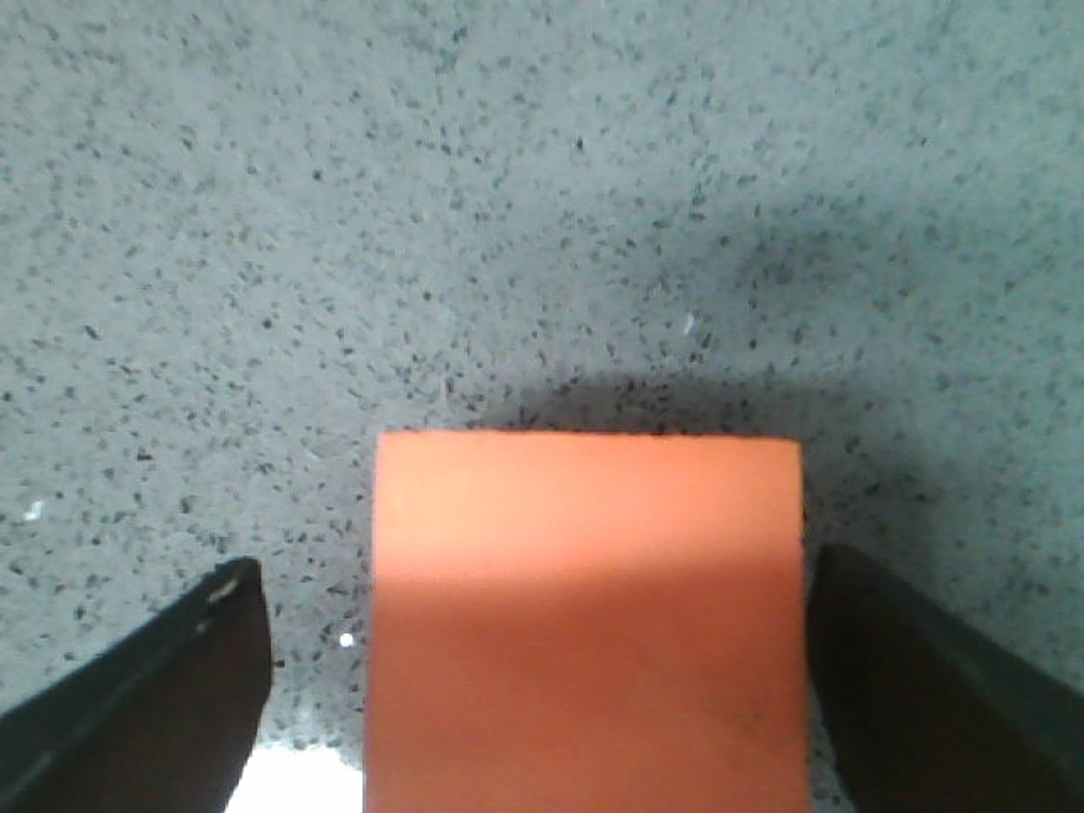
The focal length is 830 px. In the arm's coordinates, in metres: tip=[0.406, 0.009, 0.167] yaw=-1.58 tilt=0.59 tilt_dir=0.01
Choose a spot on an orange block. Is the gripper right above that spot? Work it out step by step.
Orange block: at (588, 647)
Going straight down, the gripper lands at: (557, 615)
Gap right in the image ~ 0.004 m
Gap up in the image ~ -0.004 m
Image right, in the arm's axes = (cos(yaw), sin(yaw)) = (cos(-1.58), sin(-1.58)) = (-0.009, -1.000)
Image up, in the arm's axes = (-sin(yaw), cos(yaw)) = (1.000, -0.009)
Move = gap right * image right + gap up * image up = 0.004 * (-0.009, -1.000) + (-0.004) * (1.000, -0.009) = (-0.004, -0.004) m
Goal = tip + move = (0.406, 0.009) + (-0.004, -0.004) = (0.402, 0.005) m
Distance to move = sqrt((-0.004)**2 + (-0.004)**2) = 0.006 m
Lined up (within 0.02 m)? 0.006 < 0.02, so yes
